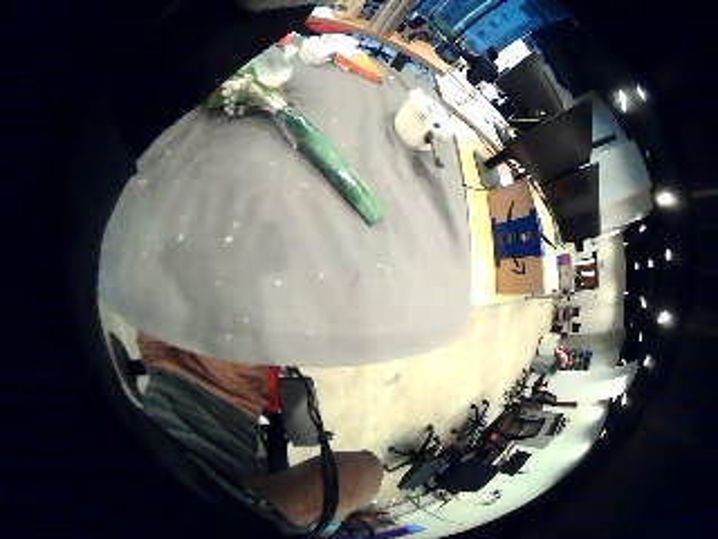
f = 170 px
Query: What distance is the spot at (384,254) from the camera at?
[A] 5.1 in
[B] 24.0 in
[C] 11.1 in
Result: C
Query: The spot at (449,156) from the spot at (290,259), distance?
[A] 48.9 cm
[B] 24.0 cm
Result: A
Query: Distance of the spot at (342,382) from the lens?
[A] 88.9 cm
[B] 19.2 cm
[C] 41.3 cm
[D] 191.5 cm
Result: A
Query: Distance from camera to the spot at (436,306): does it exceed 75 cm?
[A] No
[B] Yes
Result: A
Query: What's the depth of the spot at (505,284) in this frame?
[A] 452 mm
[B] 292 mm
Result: A
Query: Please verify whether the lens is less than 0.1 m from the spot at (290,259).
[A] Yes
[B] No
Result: B
